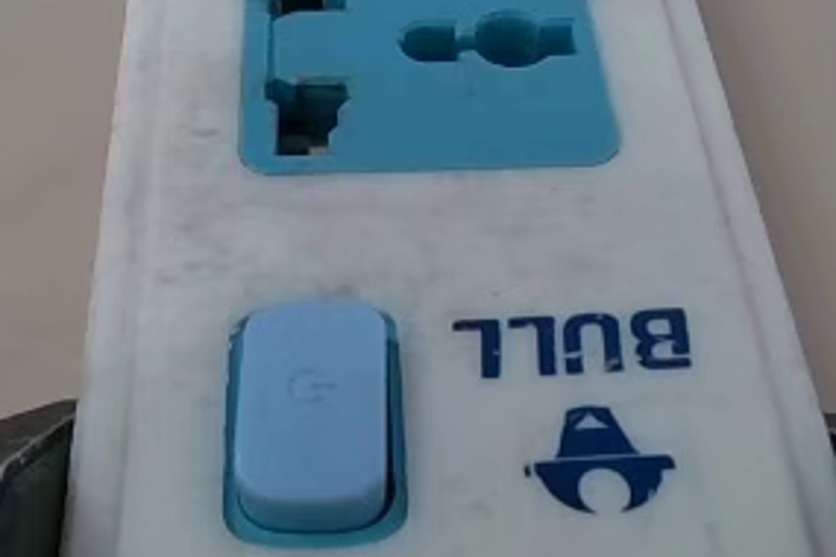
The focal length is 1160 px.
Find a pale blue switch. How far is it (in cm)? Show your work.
Pixel: (312, 414)
Endpoints: (227, 420), (400, 420)
Size in the image = 400 - 227 = 173 px
Physical size ~ 1.2 cm
Distance = focal length * physical size / size in the image = 1160 * 1.2 / 173 = 8.0 cm
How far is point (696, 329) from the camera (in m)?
0.086
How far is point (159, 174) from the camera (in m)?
0.097
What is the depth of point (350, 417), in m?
0.079
